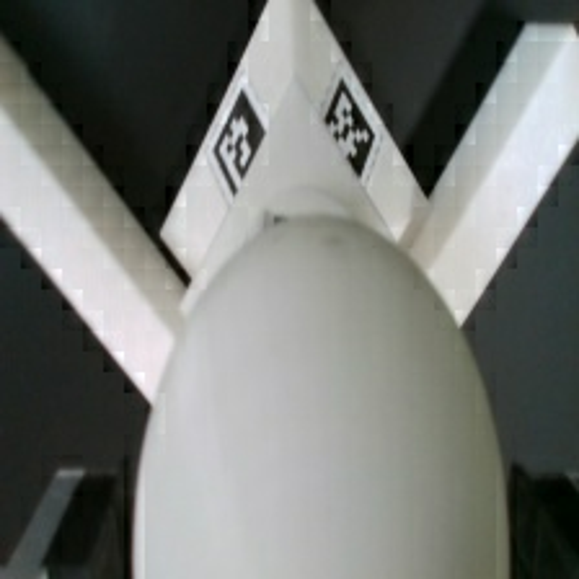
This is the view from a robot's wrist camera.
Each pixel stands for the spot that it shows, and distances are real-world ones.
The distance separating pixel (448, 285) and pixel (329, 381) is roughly 12.7 cm.
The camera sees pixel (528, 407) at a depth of 21.3 cm.
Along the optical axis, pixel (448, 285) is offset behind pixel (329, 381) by 11.3 cm.
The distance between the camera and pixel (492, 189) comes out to 16.0 cm.
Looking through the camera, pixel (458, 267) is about 16.5 cm away.
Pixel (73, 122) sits 17.9 cm from the camera.
